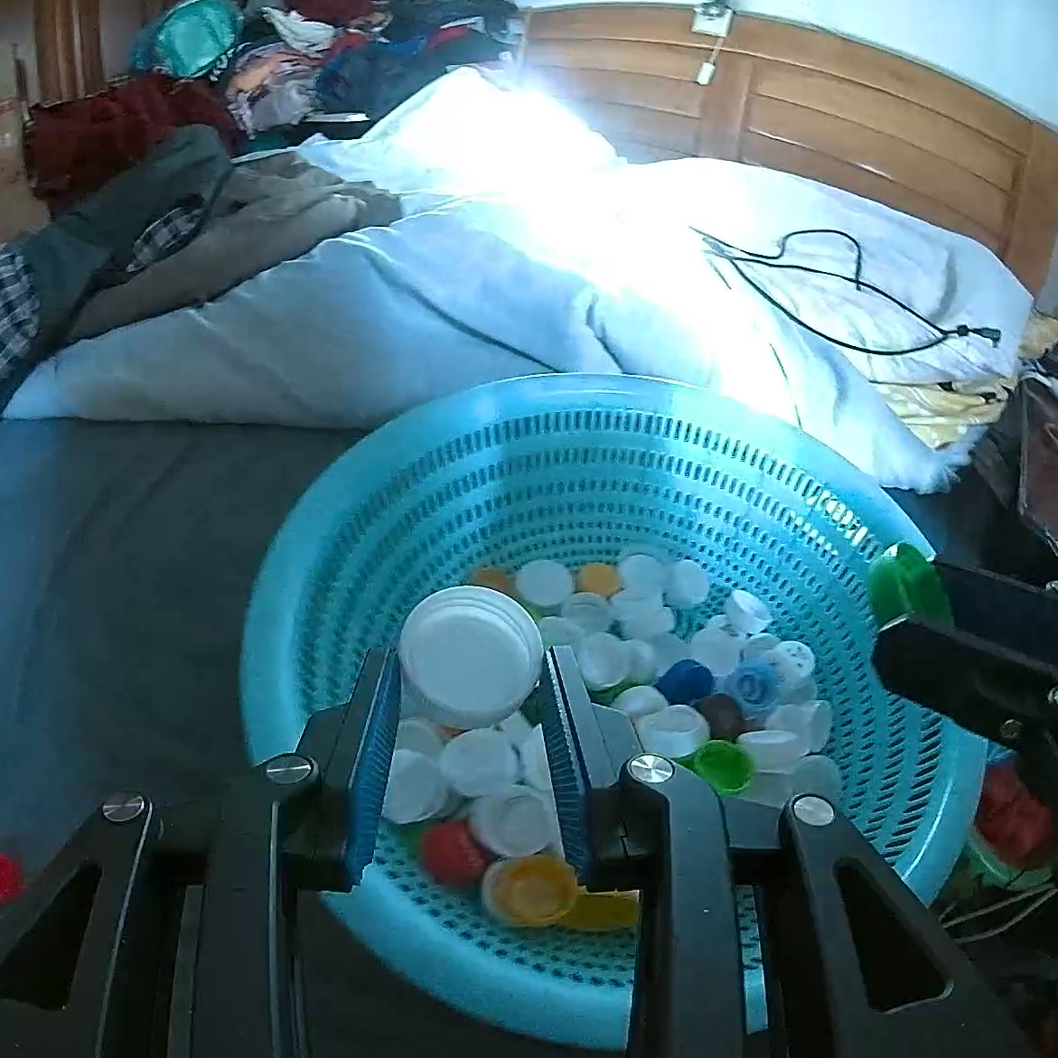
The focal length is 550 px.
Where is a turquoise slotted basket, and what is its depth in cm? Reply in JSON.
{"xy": [553, 457], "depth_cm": 35.3}
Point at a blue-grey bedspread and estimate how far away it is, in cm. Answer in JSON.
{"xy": [11, 593], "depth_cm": 33.5}
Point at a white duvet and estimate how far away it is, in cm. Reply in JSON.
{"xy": [553, 294], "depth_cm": 44.7}
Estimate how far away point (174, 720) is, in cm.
27.5
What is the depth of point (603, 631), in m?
0.315
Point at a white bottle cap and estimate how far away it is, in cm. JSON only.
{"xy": [469, 658], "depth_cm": 11.2}
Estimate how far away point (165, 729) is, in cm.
27.0
